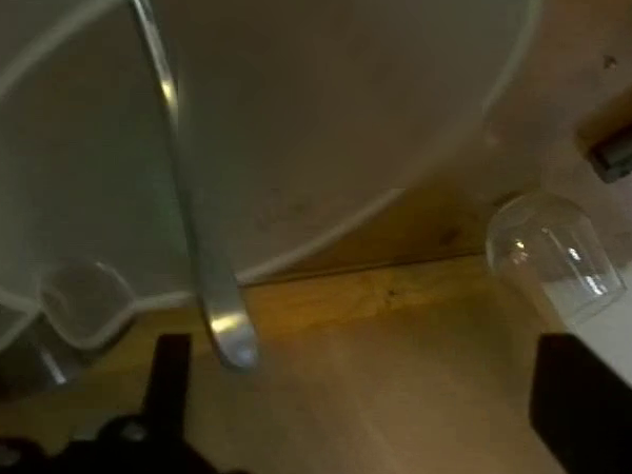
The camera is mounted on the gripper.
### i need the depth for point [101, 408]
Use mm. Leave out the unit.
441

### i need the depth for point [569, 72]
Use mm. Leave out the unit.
527

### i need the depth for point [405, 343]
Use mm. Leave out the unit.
639

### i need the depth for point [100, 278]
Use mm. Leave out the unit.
223

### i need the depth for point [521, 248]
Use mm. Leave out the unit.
686

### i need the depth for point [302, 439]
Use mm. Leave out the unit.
510

